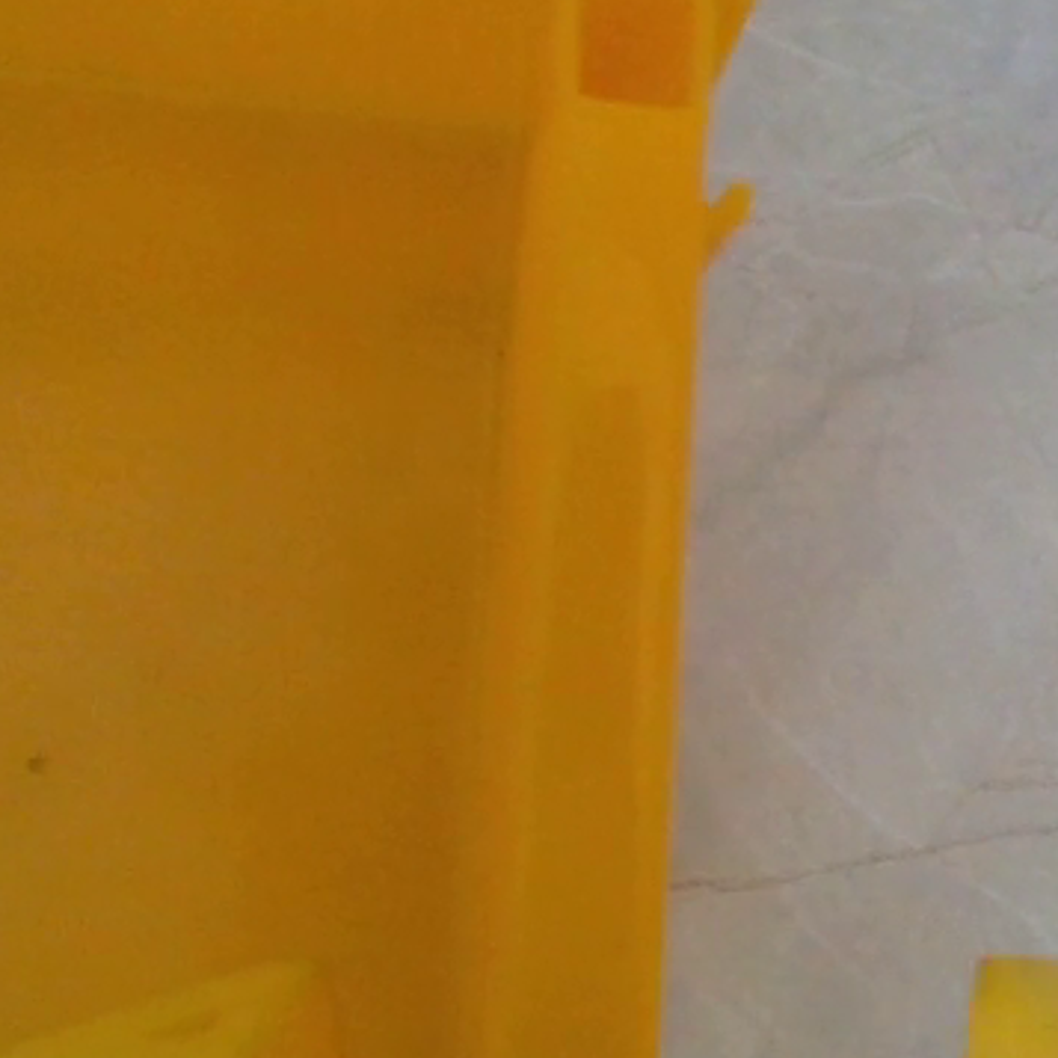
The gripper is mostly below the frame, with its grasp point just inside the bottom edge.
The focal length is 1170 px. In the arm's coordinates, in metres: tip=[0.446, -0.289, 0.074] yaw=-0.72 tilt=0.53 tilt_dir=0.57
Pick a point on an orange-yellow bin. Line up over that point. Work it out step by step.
Orange-yellow bin: pixel (99, 546)
Spot straight below the gripper: (587, 892)
Offset right in the image ≈ -0.056 m
Offset up in the image ≈ 0.041 m
Image right, in the arm's axes = (cos(yaw), sin(yaw)) = (cos(-0.72), sin(-0.72)) = (0.752, -0.659)
Image up, in the arm's axes = (-sin(yaw), cos(yaw)) = (0.659, 0.752)
Move = offset right × image right + offset up × image up = -0.056 × (0.752, -0.659) + 0.041 × (0.659, 0.752) = (-0.015, 0.068) m
Target = tip + move = (0.446, -0.289) + (-0.015, 0.068) = (0.431, -0.221) m
Length of the move = √((-0.015)² + 0.068²) = 0.070 m
Lined up already (within 0.02 m)? 0.070 ≥ 0.02, so no
